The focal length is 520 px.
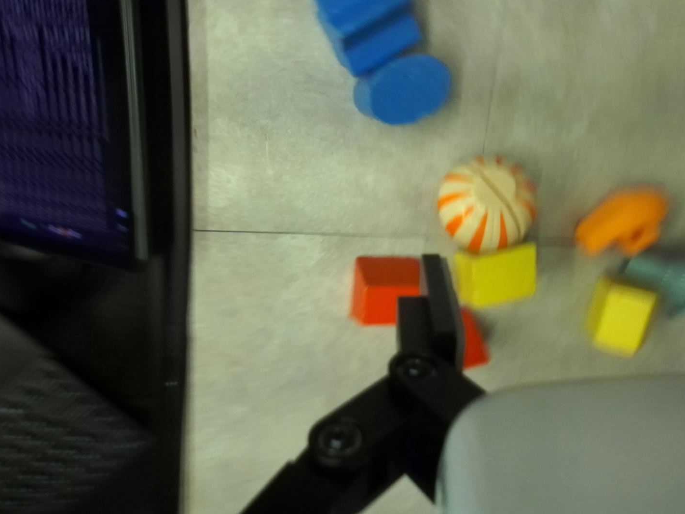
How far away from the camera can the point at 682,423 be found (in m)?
0.07

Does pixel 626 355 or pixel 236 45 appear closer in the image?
pixel 236 45

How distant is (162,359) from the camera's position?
319 mm

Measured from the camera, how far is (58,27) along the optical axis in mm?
254

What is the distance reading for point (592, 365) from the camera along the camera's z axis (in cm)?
38.1

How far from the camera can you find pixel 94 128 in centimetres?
26.3

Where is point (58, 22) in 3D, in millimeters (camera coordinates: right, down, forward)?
(-134, -112, 253)

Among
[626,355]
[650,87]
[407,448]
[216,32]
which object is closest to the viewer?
[407,448]

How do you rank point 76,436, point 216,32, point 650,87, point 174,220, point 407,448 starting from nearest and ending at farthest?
point 407,448
point 216,32
point 174,220
point 650,87
point 76,436

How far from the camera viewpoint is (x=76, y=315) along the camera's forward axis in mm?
481

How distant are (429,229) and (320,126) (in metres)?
0.09

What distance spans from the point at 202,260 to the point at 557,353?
0.849 feet

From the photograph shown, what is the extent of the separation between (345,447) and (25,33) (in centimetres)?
26.9

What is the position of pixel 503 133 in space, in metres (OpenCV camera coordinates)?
(0.099, -0.075, 0.309)

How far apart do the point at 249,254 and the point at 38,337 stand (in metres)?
0.29

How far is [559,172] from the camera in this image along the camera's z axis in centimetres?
32.3

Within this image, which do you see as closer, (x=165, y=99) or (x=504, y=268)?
(x=165, y=99)

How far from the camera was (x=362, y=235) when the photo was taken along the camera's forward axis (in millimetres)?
315

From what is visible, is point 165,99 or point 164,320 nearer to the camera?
point 165,99

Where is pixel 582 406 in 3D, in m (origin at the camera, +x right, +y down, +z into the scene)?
(0.036, 0.022, 0.074)

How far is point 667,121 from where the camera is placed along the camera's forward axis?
324 mm

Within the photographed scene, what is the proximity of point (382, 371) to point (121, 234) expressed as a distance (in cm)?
18.3

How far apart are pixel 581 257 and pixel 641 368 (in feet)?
0.39
